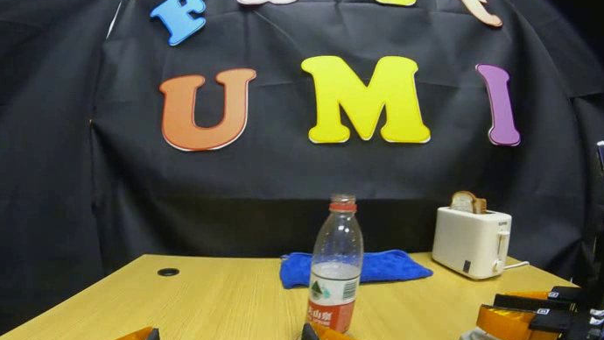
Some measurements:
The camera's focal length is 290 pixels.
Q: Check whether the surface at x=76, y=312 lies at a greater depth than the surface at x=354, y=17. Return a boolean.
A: false
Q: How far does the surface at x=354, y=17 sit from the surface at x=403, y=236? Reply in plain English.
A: Roughly 78 cm.
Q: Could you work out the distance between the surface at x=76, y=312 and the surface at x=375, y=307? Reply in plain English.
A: Around 51 cm.
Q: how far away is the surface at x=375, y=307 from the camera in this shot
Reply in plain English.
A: The depth is 42 cm.
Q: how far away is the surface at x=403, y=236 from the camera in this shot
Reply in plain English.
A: 73 cm from the camera.
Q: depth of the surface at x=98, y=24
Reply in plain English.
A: 74 cm from the camera.
